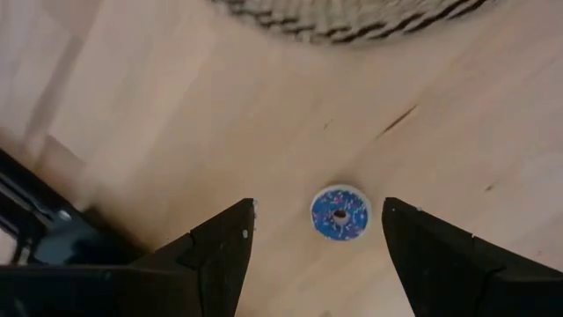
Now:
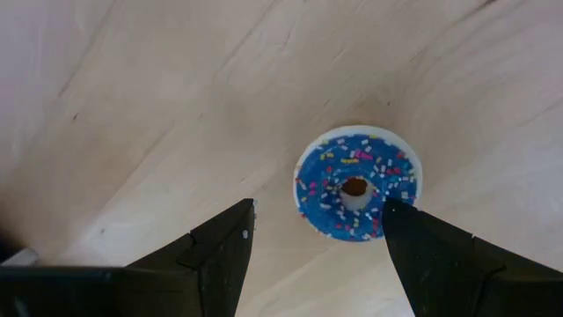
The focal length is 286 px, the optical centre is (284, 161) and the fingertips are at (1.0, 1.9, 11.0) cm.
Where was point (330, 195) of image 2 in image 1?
[327, 218]
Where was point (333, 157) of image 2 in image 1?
[326, 200]
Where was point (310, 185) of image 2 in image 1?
[318, 213]
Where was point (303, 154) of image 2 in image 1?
[313, 199]
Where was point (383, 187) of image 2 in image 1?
[353, 215]
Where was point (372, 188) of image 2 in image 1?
[348, 215]
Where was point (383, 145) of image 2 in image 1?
[348, 195]
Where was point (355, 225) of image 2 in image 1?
[341, 232]
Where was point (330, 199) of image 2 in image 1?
[328, 220]
